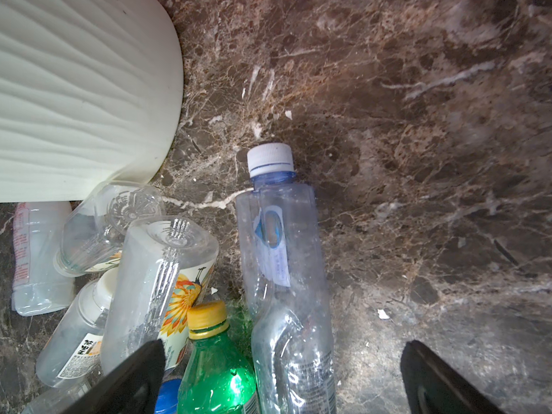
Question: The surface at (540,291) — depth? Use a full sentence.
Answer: The camera sees the surface at (540,291) at a depth of 130 mm.

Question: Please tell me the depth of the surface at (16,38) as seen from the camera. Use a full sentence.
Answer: Relative to the camera, the surface at (16,38) sits at a depth of 138 mm.

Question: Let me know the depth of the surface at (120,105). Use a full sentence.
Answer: The range from the camera to the surface at (120,105) is 195 mm.

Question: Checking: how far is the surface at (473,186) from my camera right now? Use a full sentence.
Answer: The z-distance from the camera to the surface at (473,186) is 144 mm.

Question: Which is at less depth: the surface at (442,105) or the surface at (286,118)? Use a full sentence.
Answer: Looking at the surface at (442,105) and the surface at (286,118), the camera sits closer to the surface at (442,105).

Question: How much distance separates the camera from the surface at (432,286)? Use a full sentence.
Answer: The range from the camera to the surface at (432,286) is 153 mm.

